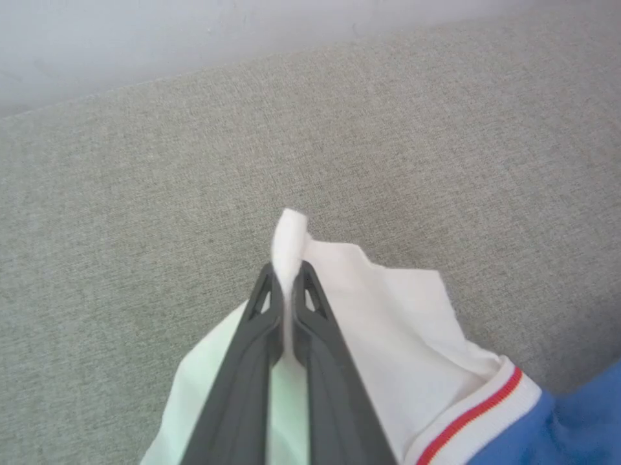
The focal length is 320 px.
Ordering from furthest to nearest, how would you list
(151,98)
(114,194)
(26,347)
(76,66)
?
(76,66) > (151,98) > (114,194) > (26,347)

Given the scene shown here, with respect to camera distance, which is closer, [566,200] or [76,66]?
[566,200]

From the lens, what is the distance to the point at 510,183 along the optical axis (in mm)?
184

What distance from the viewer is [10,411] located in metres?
0.13

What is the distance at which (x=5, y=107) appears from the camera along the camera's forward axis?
0.989ft

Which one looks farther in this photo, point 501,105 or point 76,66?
point 76,66

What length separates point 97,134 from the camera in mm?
183

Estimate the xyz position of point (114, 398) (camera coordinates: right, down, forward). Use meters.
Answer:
(-0.083, 0.071, 0.132)

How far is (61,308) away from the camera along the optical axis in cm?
14.4

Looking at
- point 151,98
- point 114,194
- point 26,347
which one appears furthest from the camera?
point 151,98

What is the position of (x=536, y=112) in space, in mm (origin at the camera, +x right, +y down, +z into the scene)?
(148, -79, 208)

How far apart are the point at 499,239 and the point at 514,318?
0.04 m

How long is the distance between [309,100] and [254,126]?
0.133ft

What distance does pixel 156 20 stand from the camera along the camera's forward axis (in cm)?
26.9

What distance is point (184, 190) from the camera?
0.558 feet

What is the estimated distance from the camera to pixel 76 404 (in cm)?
13.0

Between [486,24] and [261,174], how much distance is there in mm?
220

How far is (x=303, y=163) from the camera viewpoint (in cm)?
18.1

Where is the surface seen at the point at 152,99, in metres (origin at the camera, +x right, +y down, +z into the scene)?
(-0.100, -0.084, 0.196)

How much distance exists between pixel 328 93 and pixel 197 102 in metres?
0.08

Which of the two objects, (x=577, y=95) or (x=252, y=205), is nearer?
(x=252, y=205)

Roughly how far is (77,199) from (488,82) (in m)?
0.27

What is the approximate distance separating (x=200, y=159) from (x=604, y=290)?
22.6cm
